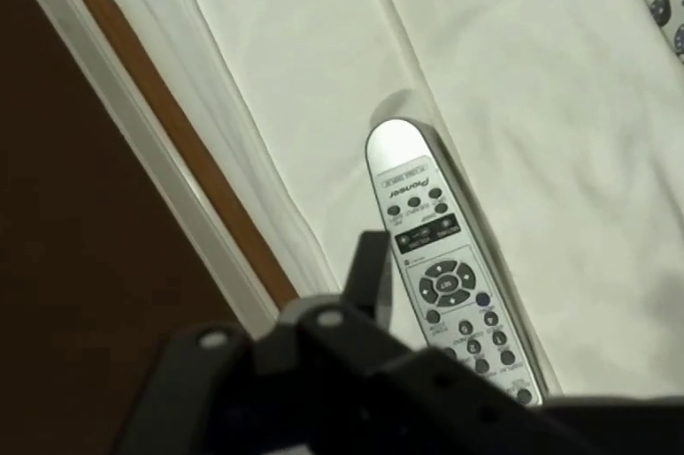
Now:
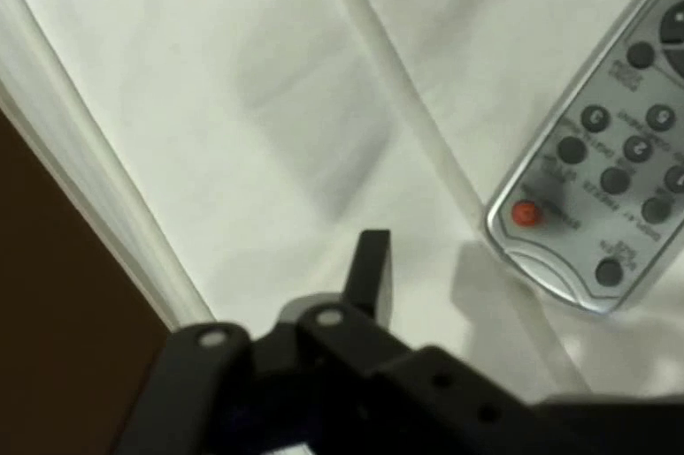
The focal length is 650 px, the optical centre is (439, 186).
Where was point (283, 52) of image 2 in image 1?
[348, 43]
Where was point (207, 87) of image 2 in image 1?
[300, 57]
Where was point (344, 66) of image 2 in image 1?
[382, 55]
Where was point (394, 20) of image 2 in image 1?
[413, 32]
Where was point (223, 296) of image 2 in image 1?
[295, 181]
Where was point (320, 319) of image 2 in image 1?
on the gripper
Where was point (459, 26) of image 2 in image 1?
[450, 40]
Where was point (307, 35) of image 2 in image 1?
[362, 35]
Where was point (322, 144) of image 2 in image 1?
[364, 98]
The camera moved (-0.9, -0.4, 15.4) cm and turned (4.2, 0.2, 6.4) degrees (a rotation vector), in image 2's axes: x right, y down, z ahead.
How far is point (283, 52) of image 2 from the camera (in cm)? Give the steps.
Match in image 1: (348, 43)
Lens distortion: small
Without the rotation = (348, 43) rotated by (-4.2, -0.2, -6.4) degrees = (334, 103)
Disparity in x = 334 - 283 = 51 px
Pixels from centre = 334 - 439 = -105 px
Depth = (focal length * move right - pixels from centre * move ahead) / disparity = (650 * (-0.9) - (-105) * 15.4) / 51 = (-585 - (-1617)) / 51 = 1032 / 51 = 20.2 cm
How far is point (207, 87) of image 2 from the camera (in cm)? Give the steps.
Match in image 1: (300, 57)
Lens distortion: small
Without the rotation = (300, 57) rotated by (-4.2, -0.2, -6.4) degrees = (288, 122)
Disparity in x = 288 - 207 = 81 px
Pixels from centre = 288 - 439 = -151 px
Depth = (focal length * move right - pixels from centre * move ahead) / disparity = (650 * (-0.9) - (-151) * 15.4) / 81 = (-585 - (-2325.4)) / 81 = 1740.4 / 81 = 21.5 cm
